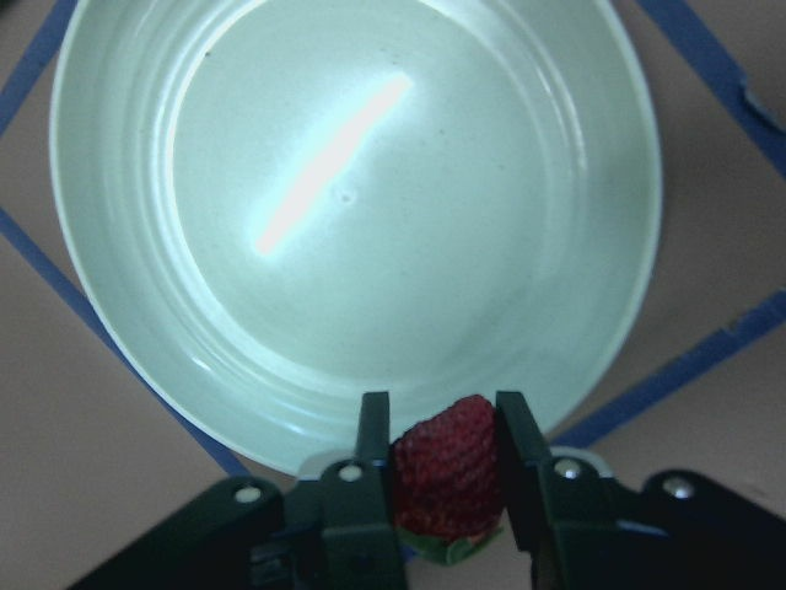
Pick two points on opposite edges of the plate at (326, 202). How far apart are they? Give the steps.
Real size ≈ 19.7 cm
Edge pixels: (65, 236), (657, 236)
Size in the image = 657 - 65 = 592 px
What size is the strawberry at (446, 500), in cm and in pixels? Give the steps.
Real size ≈ 3.3 cm
Edge pixels: (439, 414), (452, 562)
Size in the image = √((452 - 439)² + (562 - 414)²) = 149 px
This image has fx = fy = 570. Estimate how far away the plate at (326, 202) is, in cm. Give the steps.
Distance = focal length · real size / size in the image = 570 · 19.7 / 592 = 19.0 cm
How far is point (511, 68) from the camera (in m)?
0.173
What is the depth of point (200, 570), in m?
0.086
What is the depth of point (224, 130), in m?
0.201
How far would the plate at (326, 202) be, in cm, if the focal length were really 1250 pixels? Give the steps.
Distance = focal length · real size / size in the image = 1250 · 19.7 / 592 = 41.6 cm
